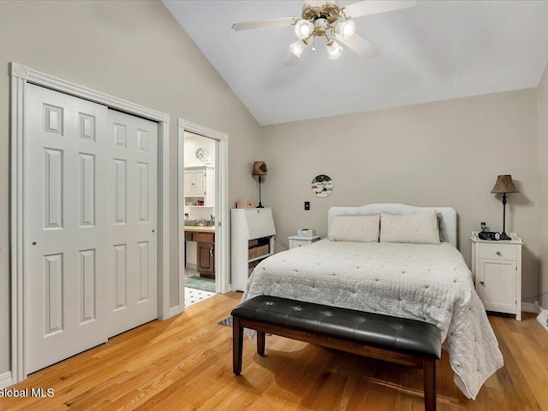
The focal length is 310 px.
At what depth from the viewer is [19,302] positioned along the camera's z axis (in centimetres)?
203

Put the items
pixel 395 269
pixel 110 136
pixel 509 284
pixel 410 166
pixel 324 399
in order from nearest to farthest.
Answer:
1. pixel 324 399
2. pixel 395 269
3. pixel 110 136
4. pixel 509 284
5. pixel 410 166

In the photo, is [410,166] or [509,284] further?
[410,166]

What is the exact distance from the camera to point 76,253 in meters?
2.41

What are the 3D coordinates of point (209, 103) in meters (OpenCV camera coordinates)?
(-0.78, -1.23, 3.76)

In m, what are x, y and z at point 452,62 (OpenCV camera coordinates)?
(1.85, -1.50, 3.34)

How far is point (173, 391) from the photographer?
1.97 meters

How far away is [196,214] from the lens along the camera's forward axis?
566cm

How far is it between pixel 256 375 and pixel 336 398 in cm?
55

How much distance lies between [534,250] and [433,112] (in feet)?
6.18

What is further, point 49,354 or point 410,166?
point 410,166

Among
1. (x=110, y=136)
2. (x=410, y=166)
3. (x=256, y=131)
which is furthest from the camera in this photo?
(x=256, y=131)

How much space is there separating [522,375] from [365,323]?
4.16ft

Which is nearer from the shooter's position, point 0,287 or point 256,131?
point 0,287

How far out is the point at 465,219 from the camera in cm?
375

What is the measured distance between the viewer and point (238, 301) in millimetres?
3765

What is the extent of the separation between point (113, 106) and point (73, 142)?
1.64 ft

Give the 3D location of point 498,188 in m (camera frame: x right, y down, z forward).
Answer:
(2.36, -0.18, 3.40)

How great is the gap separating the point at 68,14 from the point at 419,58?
3.25 meters

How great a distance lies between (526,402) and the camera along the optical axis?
1.89 m

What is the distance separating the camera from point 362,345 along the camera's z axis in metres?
1.79

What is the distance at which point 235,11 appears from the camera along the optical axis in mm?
3089

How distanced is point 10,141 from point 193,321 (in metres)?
2.14
